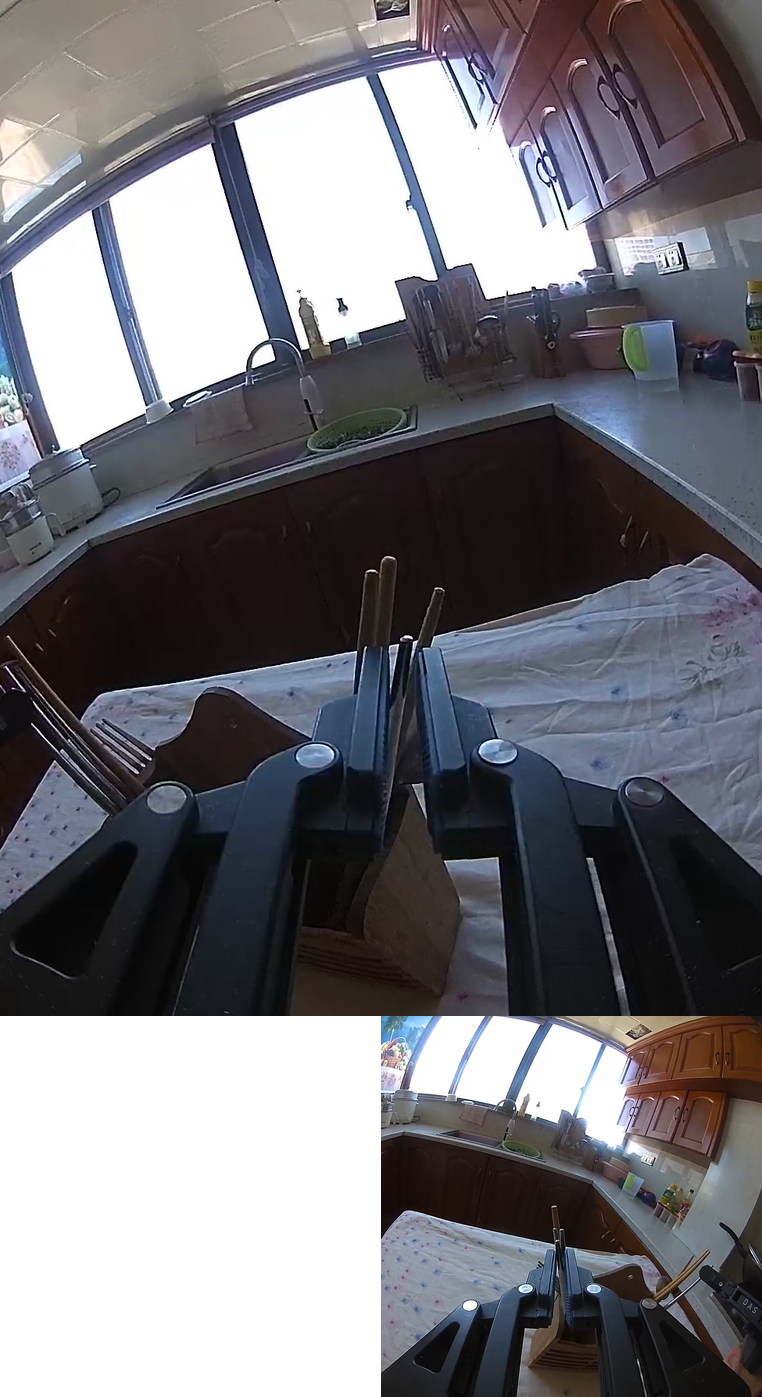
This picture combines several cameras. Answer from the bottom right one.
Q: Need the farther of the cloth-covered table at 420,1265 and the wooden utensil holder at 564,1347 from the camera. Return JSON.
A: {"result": "cloth-covered table"}
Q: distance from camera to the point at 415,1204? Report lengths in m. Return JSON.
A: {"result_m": 0.997}
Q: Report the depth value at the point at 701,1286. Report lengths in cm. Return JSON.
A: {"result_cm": 46.0}
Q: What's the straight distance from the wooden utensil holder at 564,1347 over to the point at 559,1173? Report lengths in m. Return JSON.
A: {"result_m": 1.098}
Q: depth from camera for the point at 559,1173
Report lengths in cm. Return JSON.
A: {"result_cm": 117.6}
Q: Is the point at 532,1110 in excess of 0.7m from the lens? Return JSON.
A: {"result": true}
